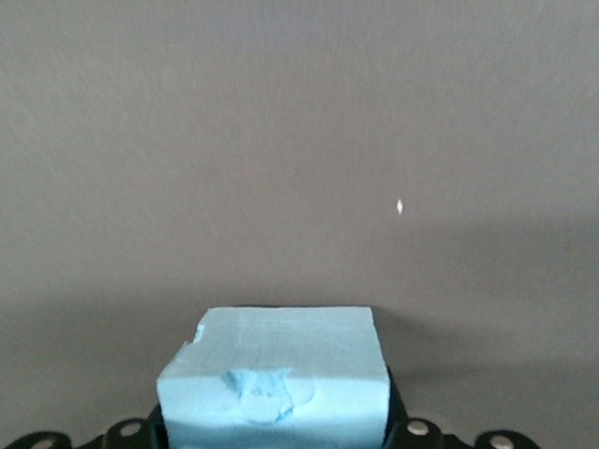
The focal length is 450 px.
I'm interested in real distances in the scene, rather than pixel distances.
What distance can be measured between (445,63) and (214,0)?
8.7 centimetres

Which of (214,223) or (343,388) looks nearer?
(343,388)

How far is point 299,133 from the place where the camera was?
16.7cm

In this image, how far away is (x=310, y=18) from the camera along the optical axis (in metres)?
0.161

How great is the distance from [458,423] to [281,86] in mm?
150

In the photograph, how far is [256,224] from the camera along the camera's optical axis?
173 mm

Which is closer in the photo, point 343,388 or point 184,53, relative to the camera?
point 343,388

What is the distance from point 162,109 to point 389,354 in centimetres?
13.0

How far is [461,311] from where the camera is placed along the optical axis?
0.171 metres

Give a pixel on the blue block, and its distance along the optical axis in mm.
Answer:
(271, 401), 115 mm

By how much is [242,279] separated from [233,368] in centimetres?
6.1

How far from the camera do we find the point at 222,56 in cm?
16.6

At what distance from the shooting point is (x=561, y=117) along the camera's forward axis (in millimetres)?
158

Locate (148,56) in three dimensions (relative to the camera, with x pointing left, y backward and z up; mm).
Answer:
(56, -168, 63)

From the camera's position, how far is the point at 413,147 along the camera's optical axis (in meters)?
0.164

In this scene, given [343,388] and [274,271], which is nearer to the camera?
[343,388]

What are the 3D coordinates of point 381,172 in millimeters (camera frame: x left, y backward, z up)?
(-30, -166, 19)

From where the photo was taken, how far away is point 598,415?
6.75 inches
